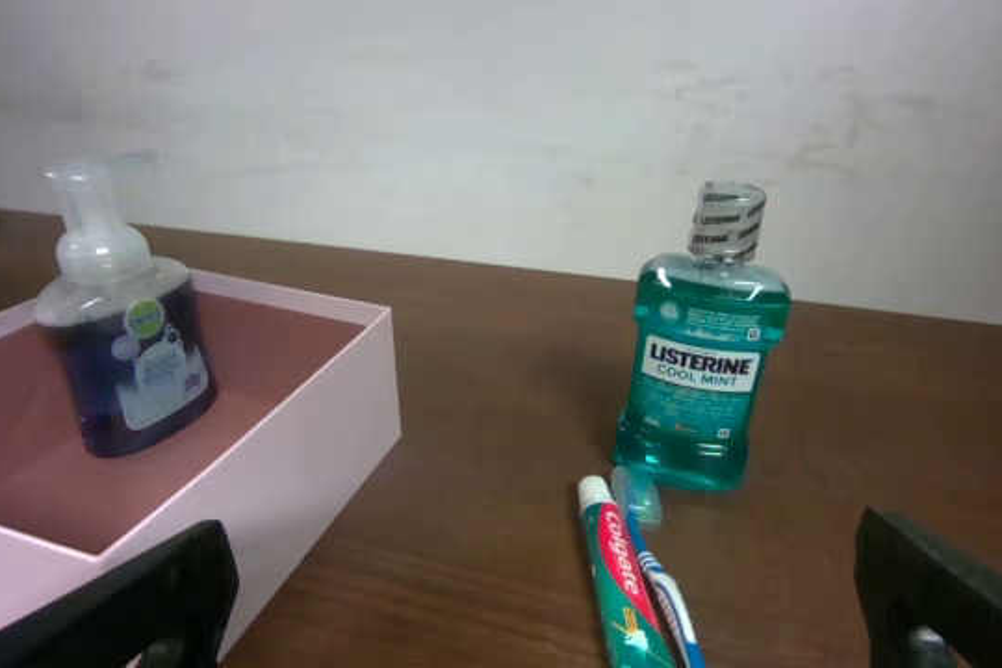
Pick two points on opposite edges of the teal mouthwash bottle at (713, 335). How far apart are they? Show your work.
Physical span ≈ 7.1 cm
Edges: (636, 320), (773, 347)
Span in the image = √((773 - 636)² + (347 - 320)²) = 140 px
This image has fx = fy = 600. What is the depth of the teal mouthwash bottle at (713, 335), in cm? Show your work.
Distance = focal length × physical span / span in the image = 600 × 7.1 / 140 = 30.4 cm
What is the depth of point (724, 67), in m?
0.517
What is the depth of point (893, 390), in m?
0.464
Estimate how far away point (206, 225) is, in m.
0.705
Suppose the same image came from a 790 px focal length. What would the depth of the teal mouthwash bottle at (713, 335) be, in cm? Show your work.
Distance = focal length × physical span / span in the image = 790 × 7.1 / 140 = 40.1 cm
